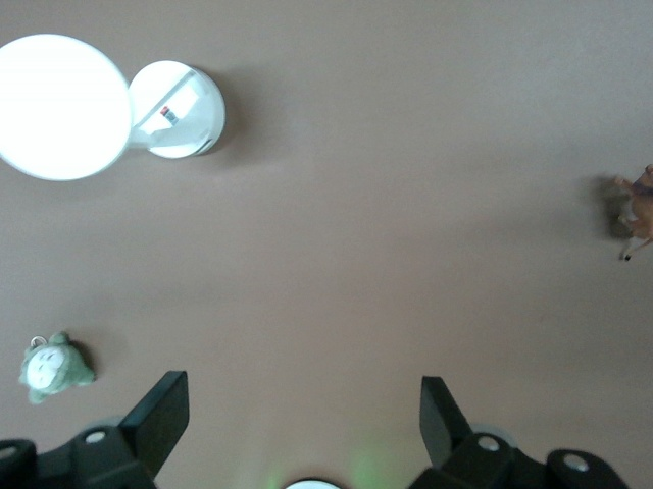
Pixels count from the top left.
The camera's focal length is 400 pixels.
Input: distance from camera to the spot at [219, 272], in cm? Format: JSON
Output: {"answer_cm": 58.8}
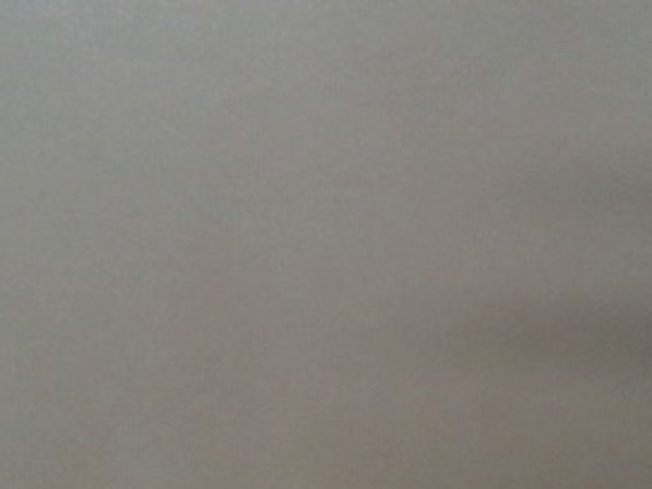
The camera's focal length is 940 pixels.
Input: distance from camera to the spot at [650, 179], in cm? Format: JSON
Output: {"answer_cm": 58.5}
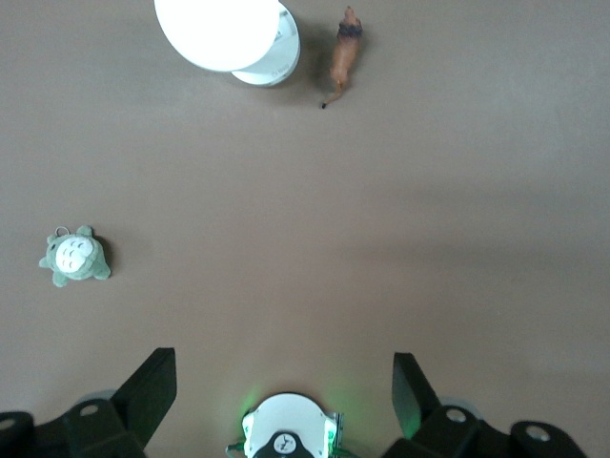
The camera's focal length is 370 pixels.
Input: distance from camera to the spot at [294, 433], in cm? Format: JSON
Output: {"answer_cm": 67.6}
